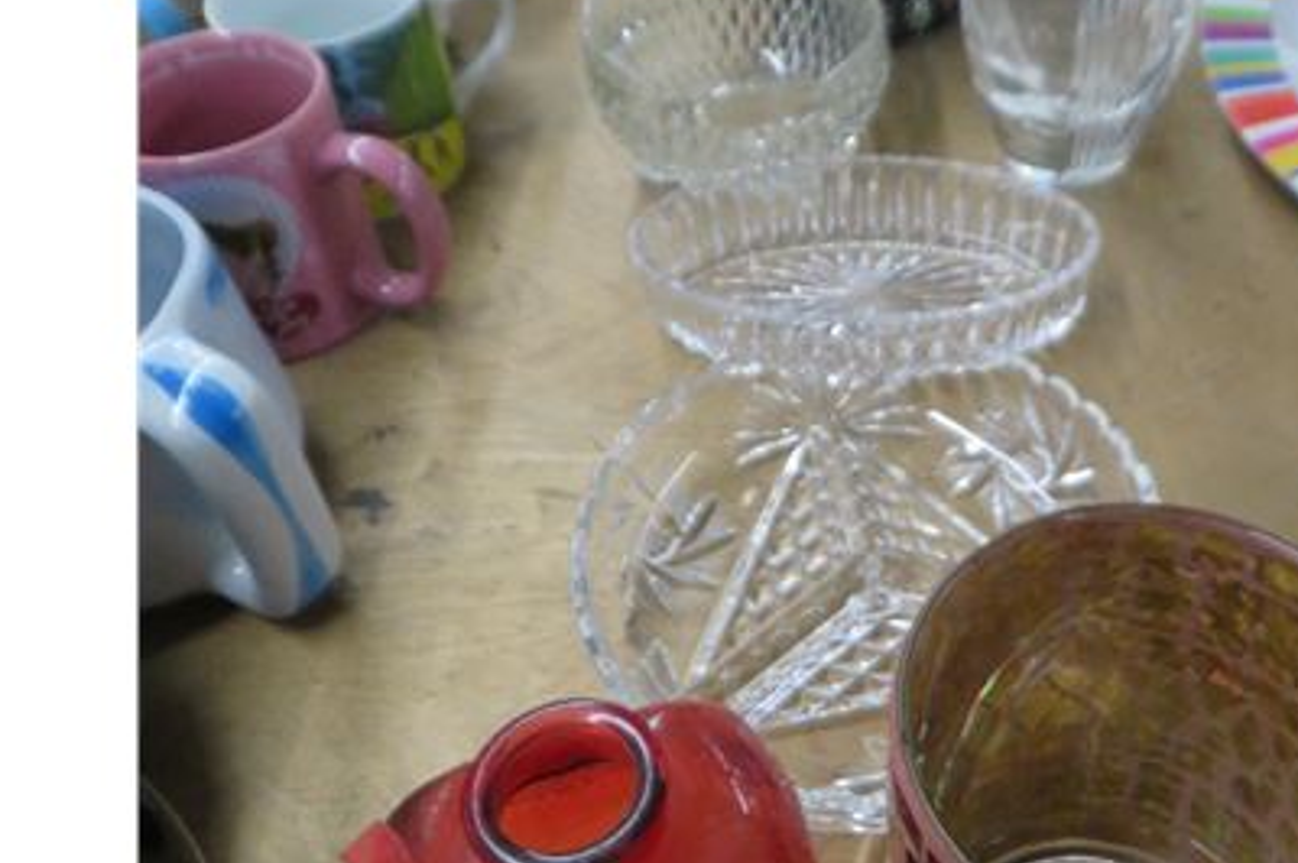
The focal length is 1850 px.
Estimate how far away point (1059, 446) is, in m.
0.576
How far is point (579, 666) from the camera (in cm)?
50.9
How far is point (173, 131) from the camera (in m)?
0.591
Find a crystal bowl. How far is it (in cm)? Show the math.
Location: (816, 543)
Edges: (595, 653), (1095, 407)
Span in the image = √((1095 - 595)² + (653 - 407)²) = 557 px
Actual span ≈ 16.8 cm
Distance = focal length × actual span / span in the image = 1850 × 16.8 / 557 = 55.8 cm
